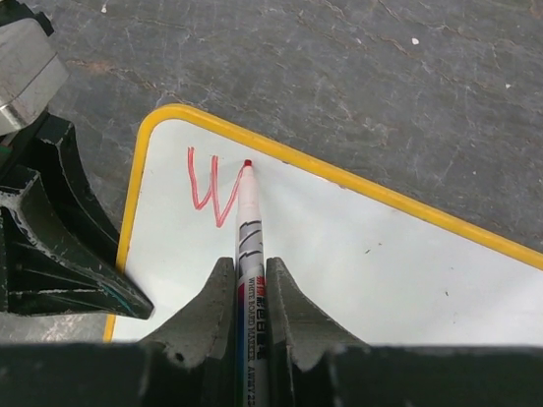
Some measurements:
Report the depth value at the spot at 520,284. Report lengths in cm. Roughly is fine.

20 cm

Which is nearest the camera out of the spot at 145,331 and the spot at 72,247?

The spot at 72,247

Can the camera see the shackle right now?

No

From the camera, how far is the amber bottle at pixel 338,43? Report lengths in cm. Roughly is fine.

The camera can't see the amber bottle from here.

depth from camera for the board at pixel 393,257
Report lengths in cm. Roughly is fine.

20 cm

